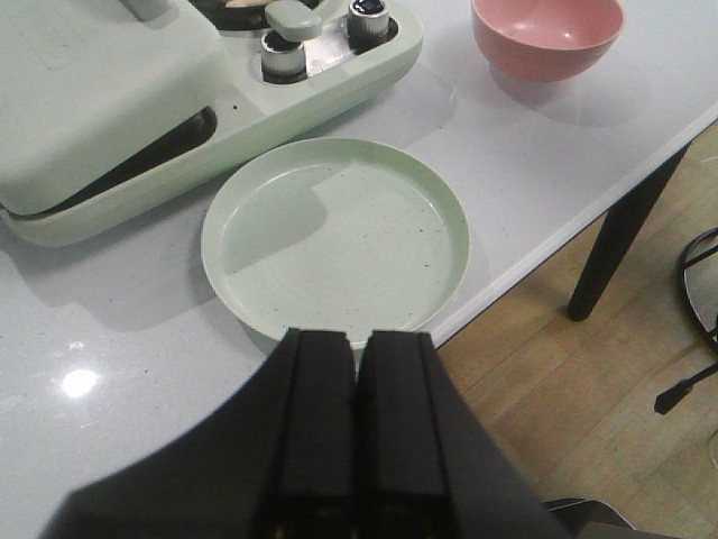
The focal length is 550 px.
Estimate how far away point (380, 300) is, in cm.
36.7
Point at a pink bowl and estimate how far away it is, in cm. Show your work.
Position in the image: (546, 49)
Endpoints: (477, 40), (614, 40)
Size in pixels = 614 − 477 = 137 px
True size ≈ 11.1 cm
Depth = focal length × true size / size in pixels = 550 × 11.1 / 137 = 44.6 cm
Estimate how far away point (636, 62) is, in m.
0.544
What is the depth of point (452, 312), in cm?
36.9
